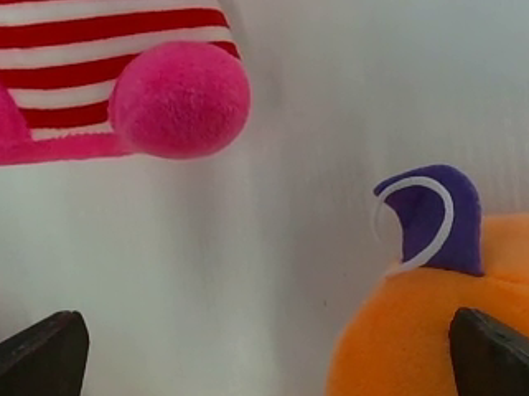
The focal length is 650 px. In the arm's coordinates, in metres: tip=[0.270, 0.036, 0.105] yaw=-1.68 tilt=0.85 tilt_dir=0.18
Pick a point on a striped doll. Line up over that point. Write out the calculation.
Striped doll: pixel (81, 12)
Where the gripper would land: (345, 281)
Gap right in the image ≈ -0.064 m
Gap up in the image ≈ 0.085 m
Image right, in the arm's axes = (cos(yaw), sin(yaw)) = (cos(-1.68), sin(-1.68)) = (-0.109, -0.994)
Image up, in the arm's axes = (-sin(yaw), cos(yaw)) = (0.994, -0.109)
Move = gap right × image right + gap up × image up = -0.064 × (-0.109, -0.994) + 0.085 × (0.994, -0.109) = (0.091, 0.054) m
Target = tip + move = (0.270, 0.036) + (0.091, 0.054) = (0.361, 0.090) m
Distance to move = √(0.091² + 0.054²) = 0.106 m
Lined up before the move (within 0.02 m)? 0.106 ≥ 0.02, so no
